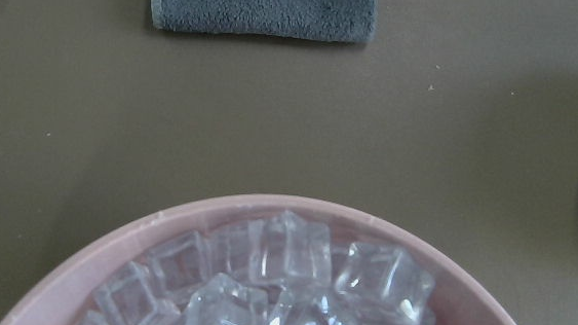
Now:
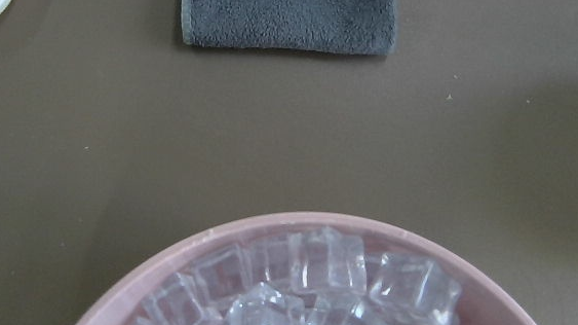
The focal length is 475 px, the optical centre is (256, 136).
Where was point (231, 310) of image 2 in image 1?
[190, 303]
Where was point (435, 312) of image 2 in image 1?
[405, 305]
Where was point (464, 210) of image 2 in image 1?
[445, 205]
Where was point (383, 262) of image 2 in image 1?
[351, 253]
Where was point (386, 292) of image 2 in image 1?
[353, 284]
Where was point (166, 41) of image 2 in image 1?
[137, 25]
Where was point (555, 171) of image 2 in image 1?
[541, 166]
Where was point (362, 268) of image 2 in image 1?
[328, 258]
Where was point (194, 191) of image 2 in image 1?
[162, 182]
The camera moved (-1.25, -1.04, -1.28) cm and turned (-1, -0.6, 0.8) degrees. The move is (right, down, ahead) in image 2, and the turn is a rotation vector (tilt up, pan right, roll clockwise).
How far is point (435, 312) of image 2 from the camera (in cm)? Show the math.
Same point in image 1: (405, 305)
Lens distortion: small
Without the rotation = (405, 305) rotated by (1, 0.6, -0.8) degrees = (412, 294)
Disparity in x = 412 - 435 = -23 px
Pixels from centre = 412 - 256 = 156 px
Depth = (focal length * move right - pixels from centre * move ahead) / disparity = (475 * (-1.25) - 156 * (-1.28)) / (-23) = (-593.75 - (-199.68)) / (-23) = -394.07 / (-23) = 17.1 cm
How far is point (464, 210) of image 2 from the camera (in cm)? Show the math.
Same point in image 1: (445, 205)
Lens distortion: small
Without the rotation = (445, 205) rotated by (1, 0.6, -0.8) degrees = (451, 194)
Disparity in y = 194 - 210 = -16 px
Pixels from centre = 194 - 136 = 58 px
Depth = (focal length * move down - pixels from centre * move ahead) / disparity = (475 * (-1.04) - 58 * (-1.28)) / (-16) = (-494 - (-74.24)) / (-16) = -419.76 / (-16) = 26.2 cm
